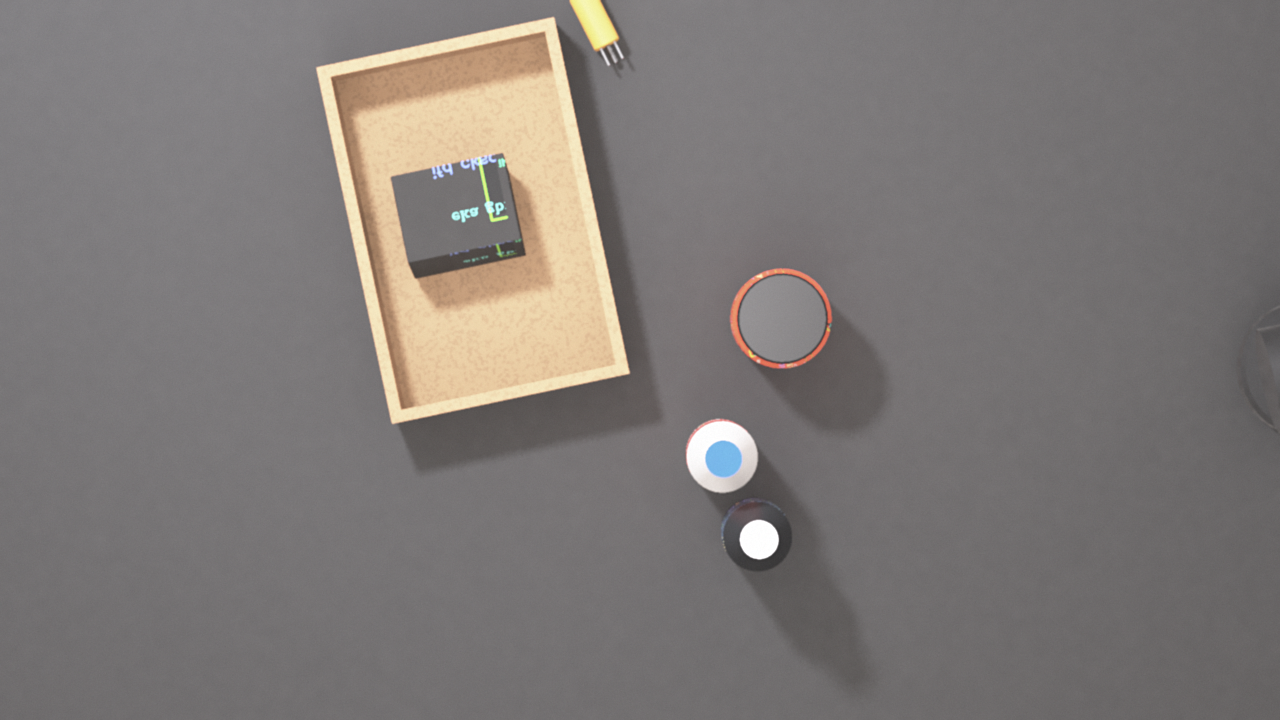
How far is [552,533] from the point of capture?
4088 mm

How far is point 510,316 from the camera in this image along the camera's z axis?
4.084 meters

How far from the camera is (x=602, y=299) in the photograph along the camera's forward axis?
4012 millimetres

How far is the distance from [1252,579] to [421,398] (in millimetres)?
714

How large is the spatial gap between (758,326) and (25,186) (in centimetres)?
63.4

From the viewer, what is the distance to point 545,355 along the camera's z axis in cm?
408.4

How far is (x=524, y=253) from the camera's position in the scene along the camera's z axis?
4.060 meters

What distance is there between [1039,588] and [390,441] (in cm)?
55.9

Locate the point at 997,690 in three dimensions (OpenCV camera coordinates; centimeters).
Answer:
(30.0, 27.8, 408.9)

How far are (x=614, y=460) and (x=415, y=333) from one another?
0.198m

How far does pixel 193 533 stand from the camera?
4.088m

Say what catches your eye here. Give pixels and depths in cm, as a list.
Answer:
- box [458,216]: 400.8 cm
- jar [781,318]: 397.7 cm

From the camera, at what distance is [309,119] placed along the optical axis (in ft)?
13.406

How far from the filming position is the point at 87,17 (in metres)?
4.086

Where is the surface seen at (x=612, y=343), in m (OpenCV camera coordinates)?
(-0.023, -0.014, 4.012)
